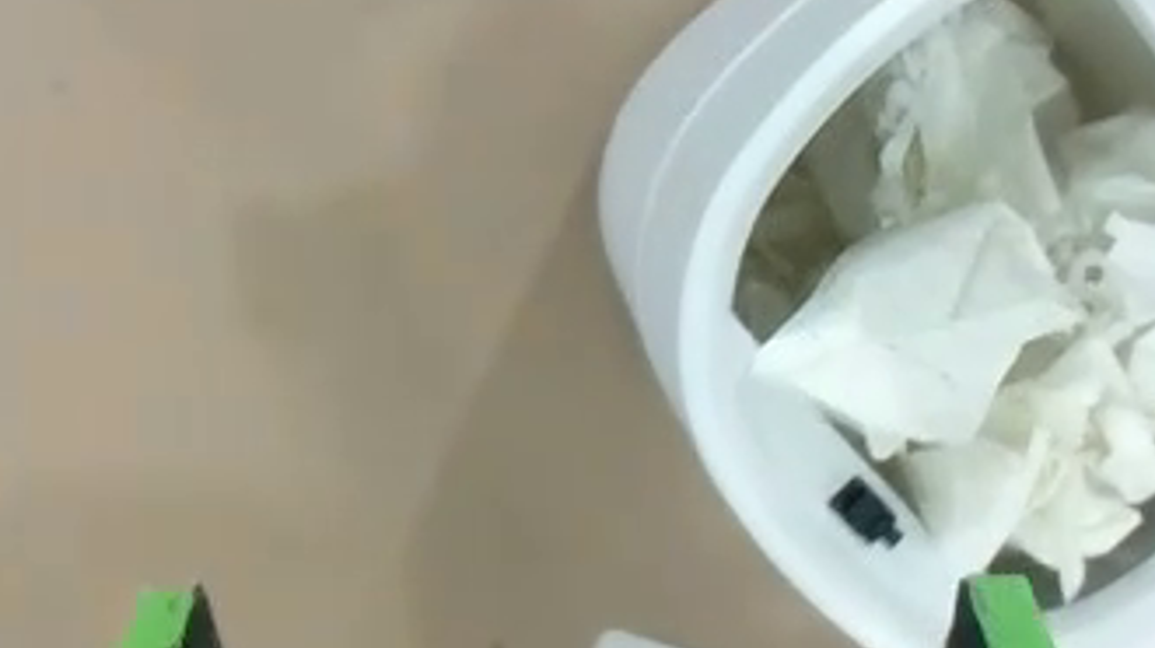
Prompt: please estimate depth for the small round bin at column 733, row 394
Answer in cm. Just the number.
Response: 20.2

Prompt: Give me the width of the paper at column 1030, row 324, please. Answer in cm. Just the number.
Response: 4.7

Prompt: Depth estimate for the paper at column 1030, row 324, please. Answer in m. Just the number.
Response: 0.224

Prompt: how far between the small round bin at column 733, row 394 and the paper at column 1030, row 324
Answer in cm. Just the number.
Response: 6.0

